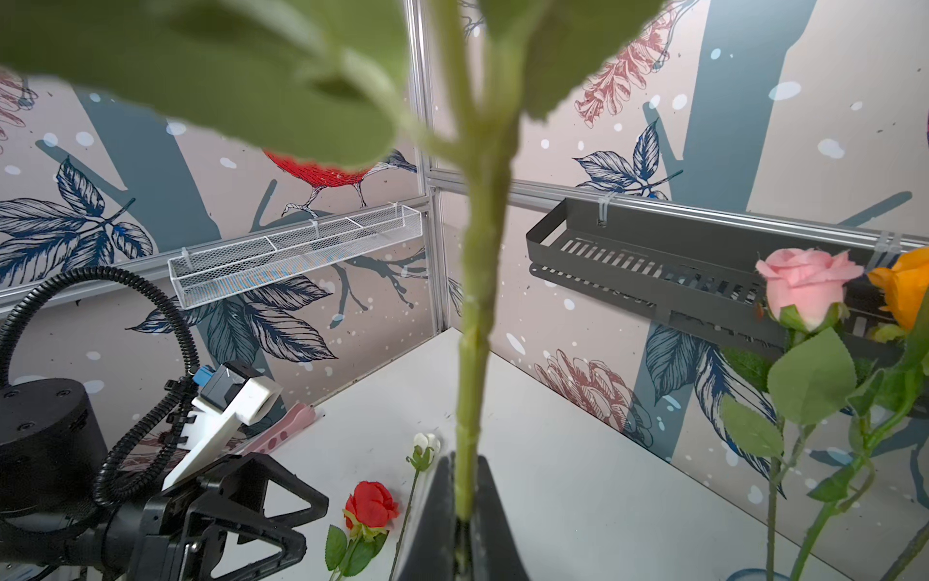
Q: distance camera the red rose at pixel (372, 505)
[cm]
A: 49.4 cm
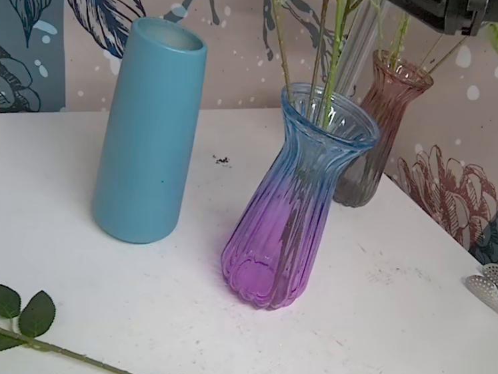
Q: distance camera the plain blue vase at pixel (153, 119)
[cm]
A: 43.3 cm
